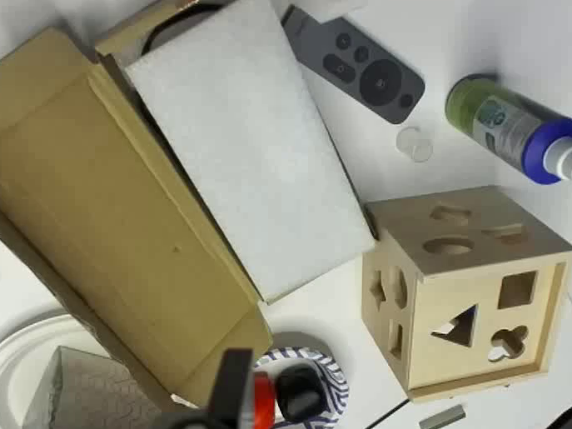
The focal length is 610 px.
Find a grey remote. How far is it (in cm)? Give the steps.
Pixel: (337, 52)
Endpoints: (334, 84), (367, 36)
Span in the image = sqrt((367 - 334)**2 + (84 - 36)**2) = 58 px
Physical span ~ 4.6 cm
Depth = focal length * physical span / span in the image = 610 * 4.6 / 58 = 48.4 cm
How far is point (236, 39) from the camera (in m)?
0.438
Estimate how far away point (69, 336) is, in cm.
57.9
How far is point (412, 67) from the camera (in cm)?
53.5
